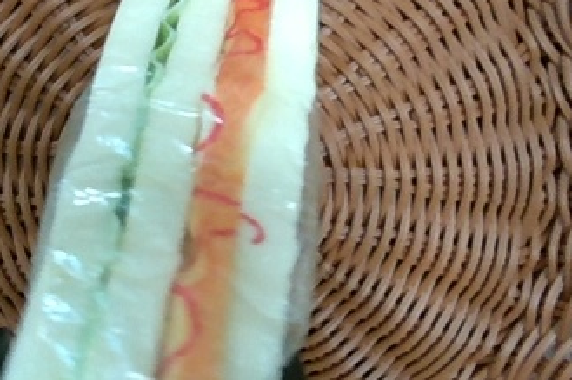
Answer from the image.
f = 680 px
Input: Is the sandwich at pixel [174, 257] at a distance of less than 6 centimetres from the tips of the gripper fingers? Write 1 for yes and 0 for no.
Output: 1
